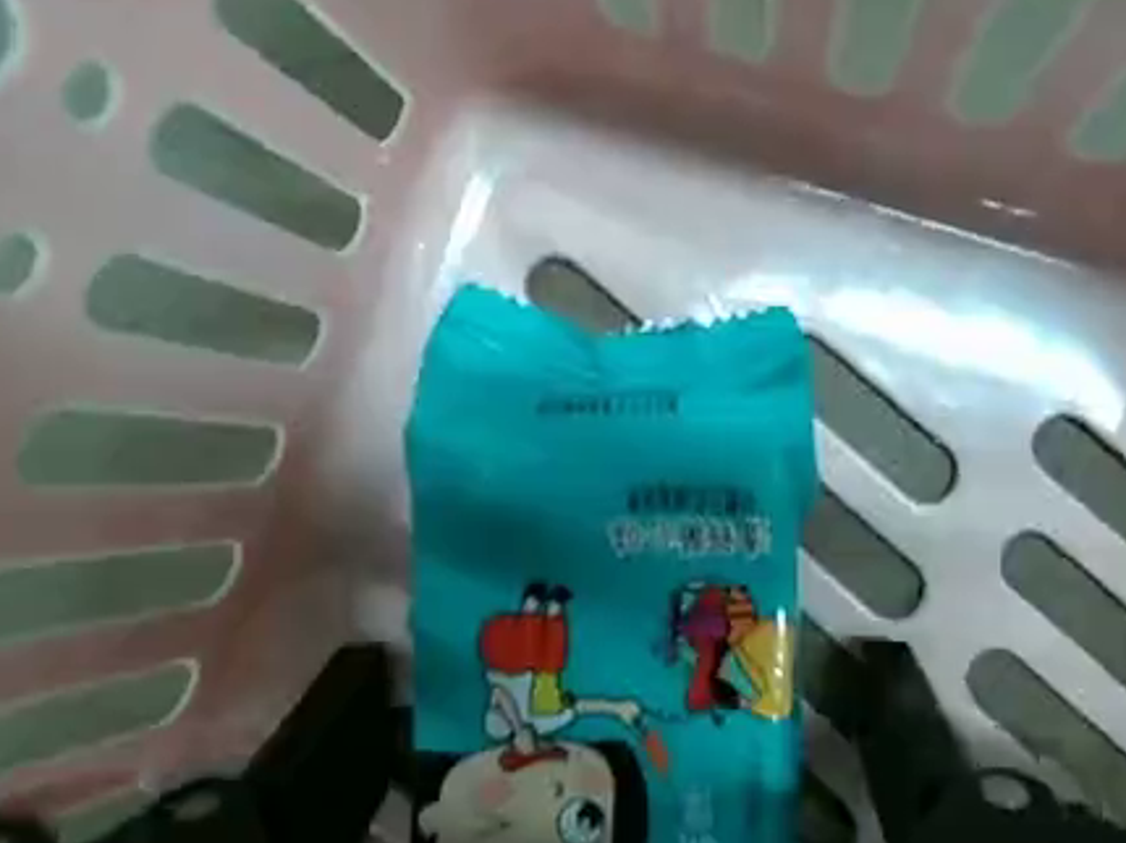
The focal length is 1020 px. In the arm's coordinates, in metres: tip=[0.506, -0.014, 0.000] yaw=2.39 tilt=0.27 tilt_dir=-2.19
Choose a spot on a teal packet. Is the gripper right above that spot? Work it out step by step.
Teal packet: at (608, 595)
Where the gripper would land: (631, 665)
Error right in the image ≈ 0.001 m
Error up in the image ≈ 0.015 m
Image right, in the arm's axes = (cos(yaw), sin(yaw)) = (cos(2.39), sin(2.39)) = (-0.731, 0.683)
Image up, in the arm's axes = (-sin(yaw), cos(yaw)) = (-0.683, -0.731)
Move = error right × image right + error up × image up = 0.001 × (-0.731, 0.683) + 0.015 × (-0.683, -0.731) = (-0.011, -0.010) m
Goal = tip + move = (0.506, -0.014) + (-0.011, -0.010) = (0.495, -0.024) m
Length of the move = √((-0.011)² + (-0.010)²) = 0.015 m
Lined up (within 0.02 m)? 0.015 < 0.02, so yes
